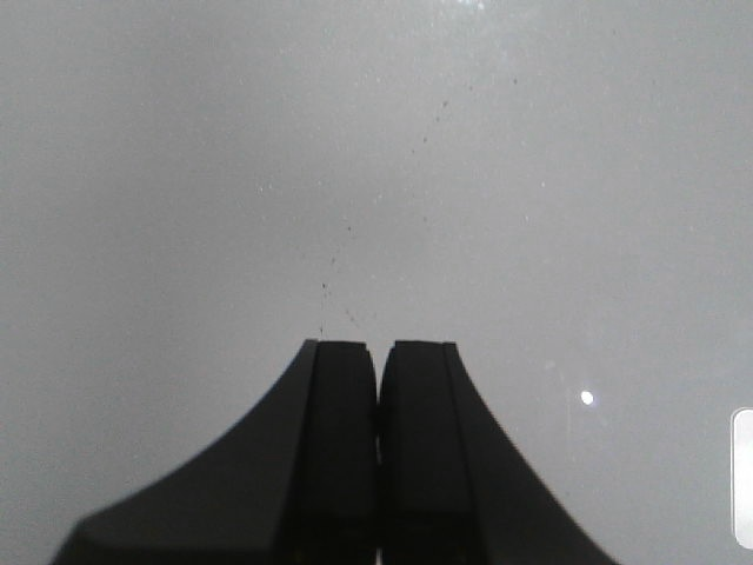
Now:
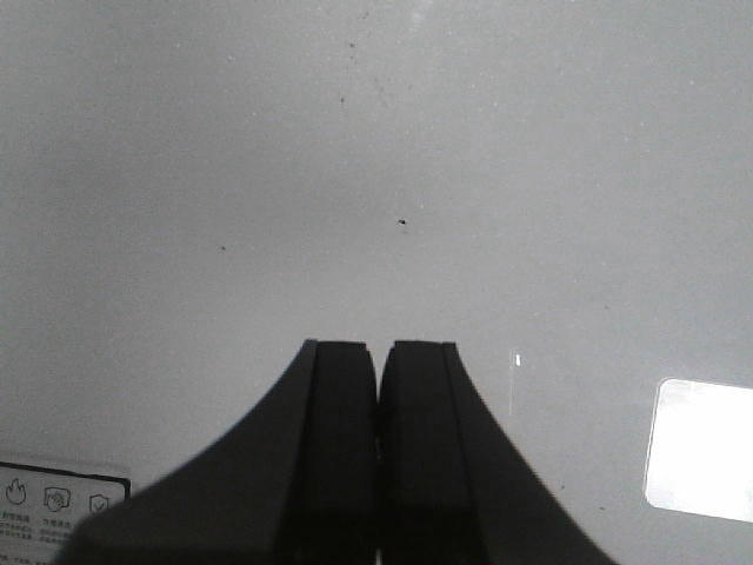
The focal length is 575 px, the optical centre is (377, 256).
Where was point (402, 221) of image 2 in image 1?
hidden
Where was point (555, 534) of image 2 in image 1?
on the gripper
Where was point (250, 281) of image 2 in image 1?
hidden
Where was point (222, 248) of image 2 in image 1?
hidden
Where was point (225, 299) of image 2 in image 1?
hidden
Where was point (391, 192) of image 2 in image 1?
hidden
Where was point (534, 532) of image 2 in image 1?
on the gripper
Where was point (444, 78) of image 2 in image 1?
[396, 304]
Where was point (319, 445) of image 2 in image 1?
on the gripper
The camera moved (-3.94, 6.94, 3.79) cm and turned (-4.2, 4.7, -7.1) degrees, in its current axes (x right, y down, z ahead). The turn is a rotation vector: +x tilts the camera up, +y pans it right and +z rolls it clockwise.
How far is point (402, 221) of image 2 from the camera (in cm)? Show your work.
Match in image 1: hidden, so can't triangulate
Depth by eye ≈ 22.5 cm
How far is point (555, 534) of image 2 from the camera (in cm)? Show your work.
Match in image 1: it moves with the camera, so can't triangulate
Depth by eye ≈ 6.5 cm
